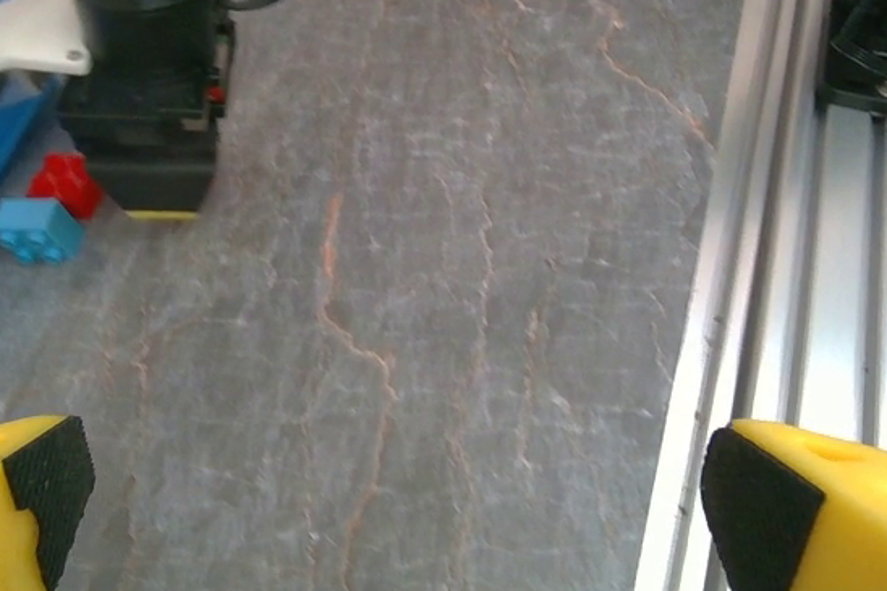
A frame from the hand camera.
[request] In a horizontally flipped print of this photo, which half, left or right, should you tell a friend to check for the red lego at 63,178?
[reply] right
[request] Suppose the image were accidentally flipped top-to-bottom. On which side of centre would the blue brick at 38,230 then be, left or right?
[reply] left
